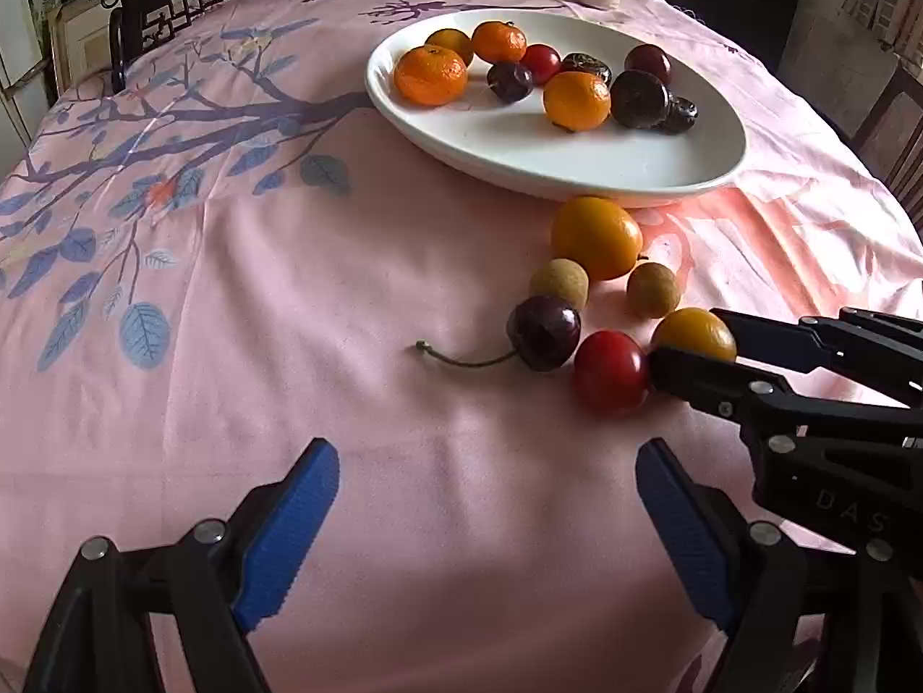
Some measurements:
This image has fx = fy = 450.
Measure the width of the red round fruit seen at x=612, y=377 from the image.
27 millimetres.
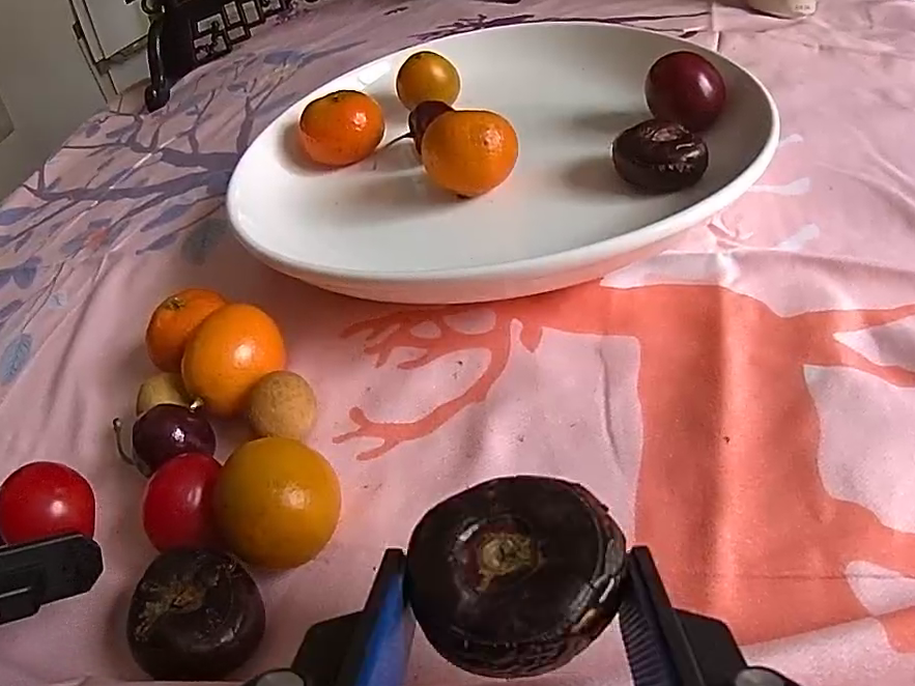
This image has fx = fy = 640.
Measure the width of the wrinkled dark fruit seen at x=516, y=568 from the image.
38 millimetres.
